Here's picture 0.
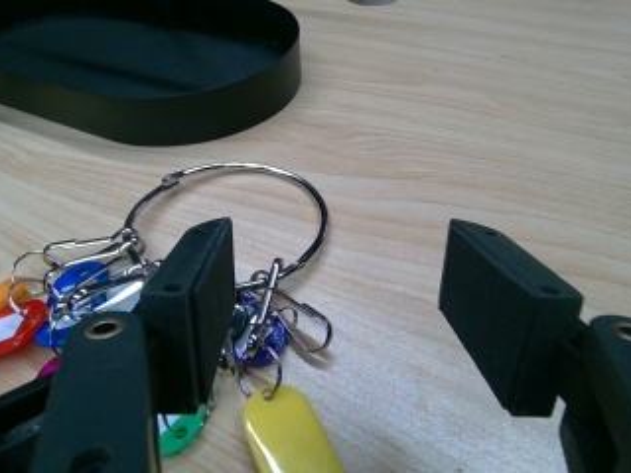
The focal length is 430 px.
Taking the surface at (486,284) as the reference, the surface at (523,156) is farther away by 5.5 inches.
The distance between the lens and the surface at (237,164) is 8.6 inches.
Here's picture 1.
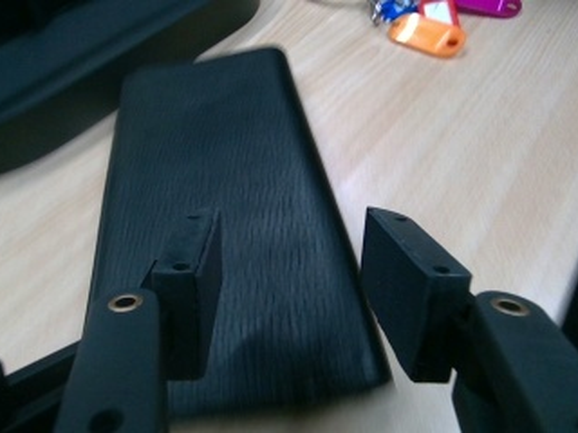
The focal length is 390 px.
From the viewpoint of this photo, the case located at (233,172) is 6.9 inches away.
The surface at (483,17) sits 10.7 inches from the camera.
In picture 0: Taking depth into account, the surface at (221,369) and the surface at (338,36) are 11.2 inches apart.
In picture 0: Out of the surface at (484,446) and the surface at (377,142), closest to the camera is the surface at (484,446).
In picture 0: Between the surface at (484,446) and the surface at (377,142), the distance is 6.2 inches.
